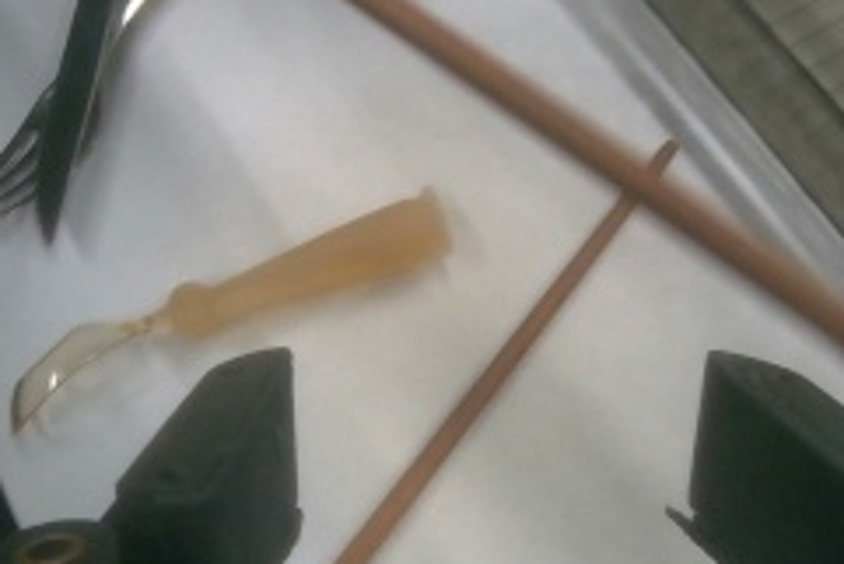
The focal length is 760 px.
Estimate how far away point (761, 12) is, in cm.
21.1
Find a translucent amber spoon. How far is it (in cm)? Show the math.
Position in the image: (264, 289)
Edges: (15, 390), (446, 221)
Size in pixels = √((446 - 15)² + (390 - 221)²) = 463 px
True size ≈ 12.9 cm
Depth = focal length × true size / size in pixels = 760 × 12.9 / 463 = 21.2 cm
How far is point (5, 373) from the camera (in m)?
0.211
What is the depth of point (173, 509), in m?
0.069
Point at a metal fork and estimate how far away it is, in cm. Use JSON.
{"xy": [26, 155], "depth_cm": 22.9}
